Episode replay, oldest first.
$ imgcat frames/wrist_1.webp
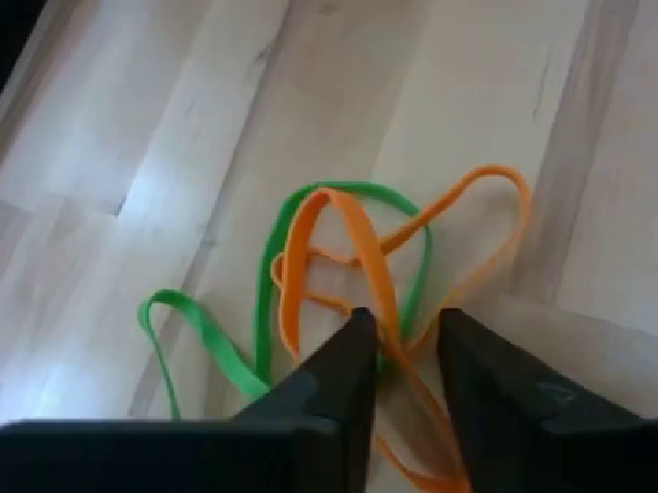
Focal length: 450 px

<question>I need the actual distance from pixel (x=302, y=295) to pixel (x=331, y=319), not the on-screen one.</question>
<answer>Around 1.0 cm.</answer>
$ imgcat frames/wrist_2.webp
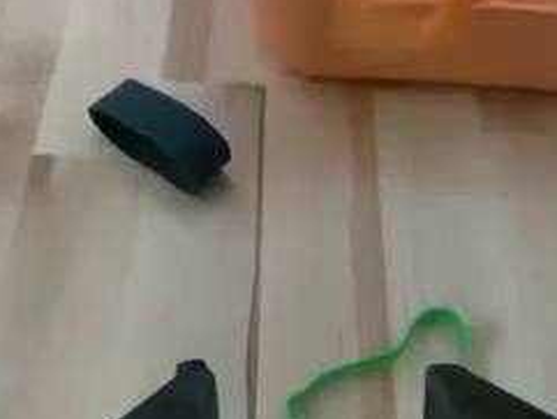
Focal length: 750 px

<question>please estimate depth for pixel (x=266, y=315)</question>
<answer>I'd estimate 24.7 cm.</answer>
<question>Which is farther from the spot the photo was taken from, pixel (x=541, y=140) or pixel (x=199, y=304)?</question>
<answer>The more distant is pixel (x=541, y=140).</answer>
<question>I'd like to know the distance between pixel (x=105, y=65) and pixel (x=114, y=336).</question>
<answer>Somewhere around 12.6 cm.</answer>
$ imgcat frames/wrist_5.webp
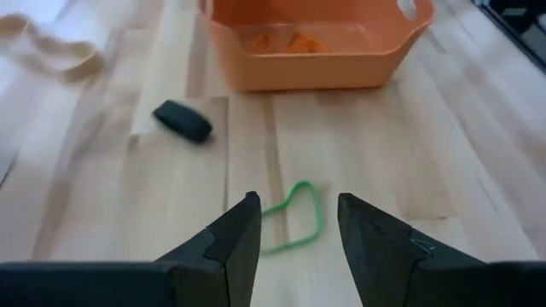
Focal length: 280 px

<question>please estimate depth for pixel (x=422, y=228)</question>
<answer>Around 20.5 cm.</answer>
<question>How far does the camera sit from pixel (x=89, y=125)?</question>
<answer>That's 24.9 cm.</answer>
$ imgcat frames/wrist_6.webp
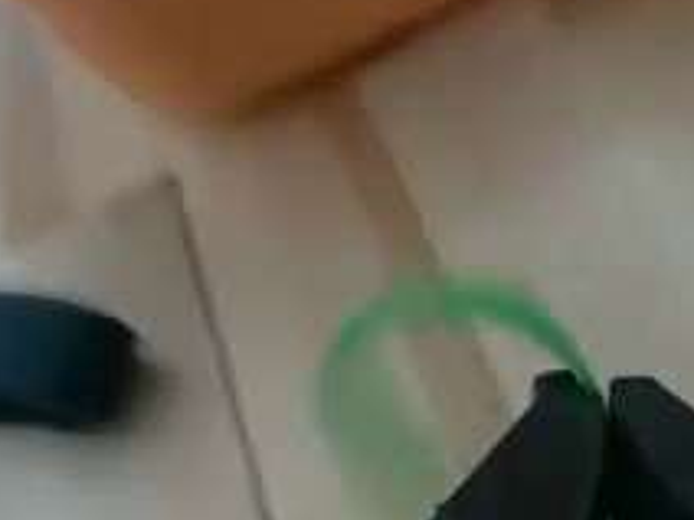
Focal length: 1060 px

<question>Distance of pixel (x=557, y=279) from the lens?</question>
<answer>Somewhere near 18.4 cm.</answer>
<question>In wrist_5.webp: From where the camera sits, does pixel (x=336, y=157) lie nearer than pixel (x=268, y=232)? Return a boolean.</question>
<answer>False</answer>
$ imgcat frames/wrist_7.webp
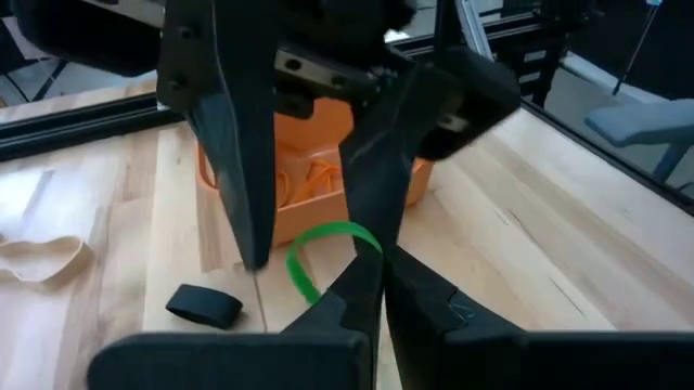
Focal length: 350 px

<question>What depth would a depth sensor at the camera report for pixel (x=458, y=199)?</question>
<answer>That's 33.4 cm.</answer>
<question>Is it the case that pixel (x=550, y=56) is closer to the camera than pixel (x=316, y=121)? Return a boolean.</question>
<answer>False</answer>
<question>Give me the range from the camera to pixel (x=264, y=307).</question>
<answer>26.4 cm, roughly.</answer>
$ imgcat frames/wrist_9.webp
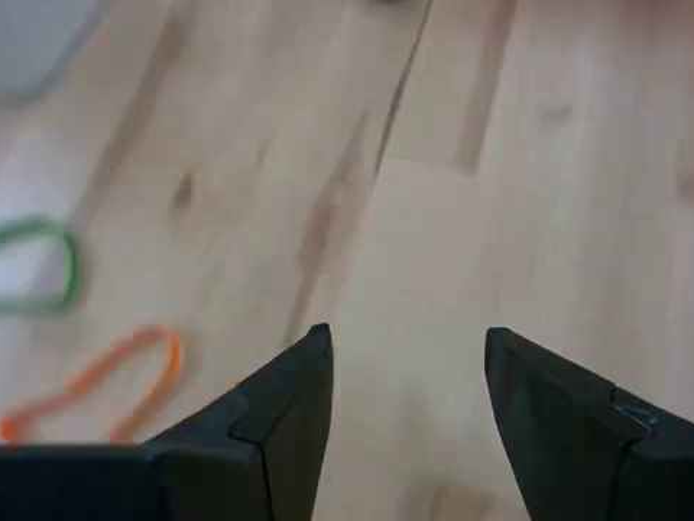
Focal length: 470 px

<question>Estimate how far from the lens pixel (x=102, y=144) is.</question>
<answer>It's 23.3 cm away.</answer>
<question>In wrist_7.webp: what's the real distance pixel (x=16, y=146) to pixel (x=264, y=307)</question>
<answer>Around 41.8 cm, point to point.</answer>
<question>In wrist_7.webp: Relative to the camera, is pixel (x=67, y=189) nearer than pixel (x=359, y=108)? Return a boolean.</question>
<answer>False</answer>
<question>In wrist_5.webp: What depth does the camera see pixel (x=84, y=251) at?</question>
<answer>Estimated at 18.6 cm.</answer>
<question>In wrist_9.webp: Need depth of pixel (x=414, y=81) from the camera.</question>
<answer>23.3 cm, roughly.</answer>
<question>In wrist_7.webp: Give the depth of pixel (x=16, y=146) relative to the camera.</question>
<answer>I'd say 43.5 cm.</answer>
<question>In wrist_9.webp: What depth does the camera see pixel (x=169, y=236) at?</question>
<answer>Pixel (x=169, y=236) sits about 21.3 cm away.</answer>
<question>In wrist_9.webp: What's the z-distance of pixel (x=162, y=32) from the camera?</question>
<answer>Somewhere near 25.5 cm.</answer>
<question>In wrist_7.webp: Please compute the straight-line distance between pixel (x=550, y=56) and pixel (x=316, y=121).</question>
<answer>Estimated: 50.2 cm.</answer>
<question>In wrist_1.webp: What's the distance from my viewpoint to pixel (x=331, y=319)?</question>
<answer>11.6 cm, roughly.</answer>
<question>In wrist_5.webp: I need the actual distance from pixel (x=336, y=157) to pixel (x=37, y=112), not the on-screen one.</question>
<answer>Around 27.8 cm, point to point.</answer>
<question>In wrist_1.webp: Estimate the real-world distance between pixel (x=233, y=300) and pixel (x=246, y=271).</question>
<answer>0.9 cm</answer>
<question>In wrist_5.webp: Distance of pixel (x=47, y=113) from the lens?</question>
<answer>25.6 cm or so.</answer>
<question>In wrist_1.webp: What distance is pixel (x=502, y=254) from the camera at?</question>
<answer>Its depth is about 10.5 cm.</answer>
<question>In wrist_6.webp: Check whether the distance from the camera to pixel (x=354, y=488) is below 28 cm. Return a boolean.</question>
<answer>True</answer>
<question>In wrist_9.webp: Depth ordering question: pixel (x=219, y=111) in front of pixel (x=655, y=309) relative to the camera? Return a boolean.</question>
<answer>False</answer>
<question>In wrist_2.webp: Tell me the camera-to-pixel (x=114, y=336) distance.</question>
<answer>Looks like 23.8 cm.</answer>
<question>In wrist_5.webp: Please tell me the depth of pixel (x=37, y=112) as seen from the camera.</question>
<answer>Its depth is about 25.5 cm.</answer>
